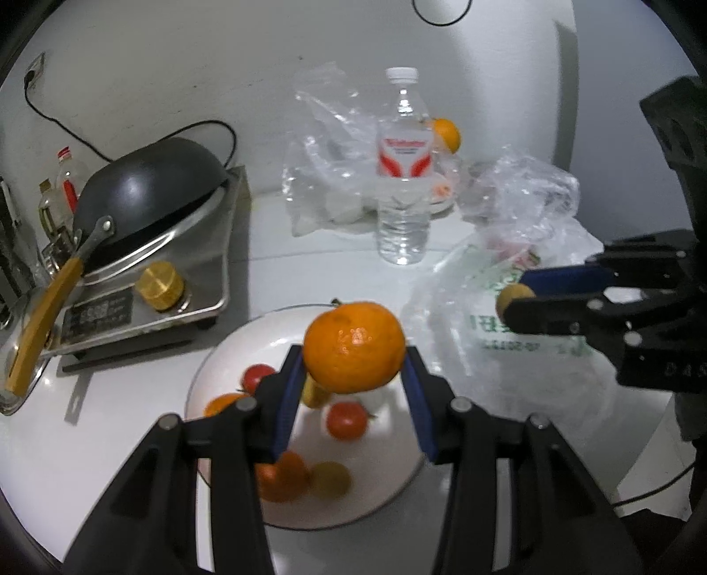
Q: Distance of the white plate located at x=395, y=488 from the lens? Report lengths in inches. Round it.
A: 5 in
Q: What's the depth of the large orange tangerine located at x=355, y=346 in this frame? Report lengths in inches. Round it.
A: 4 in
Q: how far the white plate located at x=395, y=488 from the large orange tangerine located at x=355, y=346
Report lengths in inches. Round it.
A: 4 in
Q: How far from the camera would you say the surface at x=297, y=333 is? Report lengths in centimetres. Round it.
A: 23 cm
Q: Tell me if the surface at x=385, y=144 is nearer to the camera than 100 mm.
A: no
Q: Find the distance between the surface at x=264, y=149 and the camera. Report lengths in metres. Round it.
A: 0.51 m
